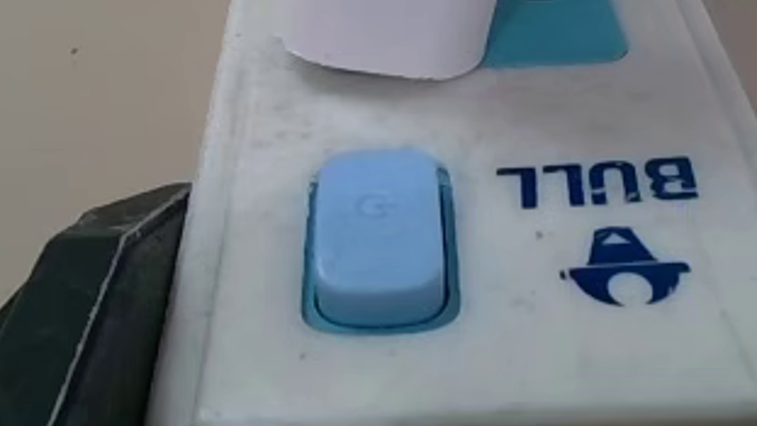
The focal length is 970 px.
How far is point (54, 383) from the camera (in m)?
0.062
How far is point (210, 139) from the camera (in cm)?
9.1
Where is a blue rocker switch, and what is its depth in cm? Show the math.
Pixel: (378, 203)
Edge pixels: (310, 239), (446, 239)
Apparent size = 446 - 310 = 136 px
Actual size ≈ 1.1 cm
Distance = focal length × actual size / apparent size = 970 × 1.1 / 136 = 7.8 cm
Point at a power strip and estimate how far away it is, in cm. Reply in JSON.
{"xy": [638, 373], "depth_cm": 7.0}
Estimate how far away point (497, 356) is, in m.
0.071
